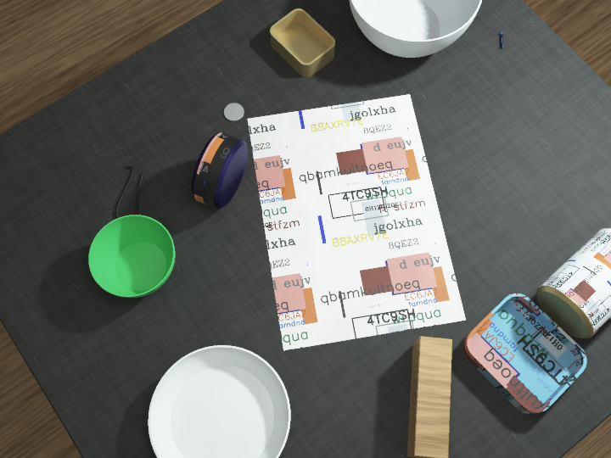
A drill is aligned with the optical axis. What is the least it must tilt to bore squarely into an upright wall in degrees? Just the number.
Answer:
71
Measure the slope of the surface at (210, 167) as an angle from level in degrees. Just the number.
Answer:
21
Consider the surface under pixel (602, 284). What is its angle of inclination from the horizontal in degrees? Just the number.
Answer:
6
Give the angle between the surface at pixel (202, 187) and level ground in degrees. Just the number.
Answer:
55
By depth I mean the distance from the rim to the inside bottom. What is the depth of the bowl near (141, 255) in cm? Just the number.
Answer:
4.4
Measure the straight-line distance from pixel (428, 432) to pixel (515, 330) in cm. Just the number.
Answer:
16.7
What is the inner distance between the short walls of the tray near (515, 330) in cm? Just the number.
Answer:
10.4
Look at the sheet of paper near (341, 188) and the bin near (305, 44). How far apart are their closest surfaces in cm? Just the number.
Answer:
4.7
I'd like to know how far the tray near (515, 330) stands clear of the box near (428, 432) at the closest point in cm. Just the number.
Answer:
2.1
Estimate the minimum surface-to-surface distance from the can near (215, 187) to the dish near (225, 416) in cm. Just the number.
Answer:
15.7
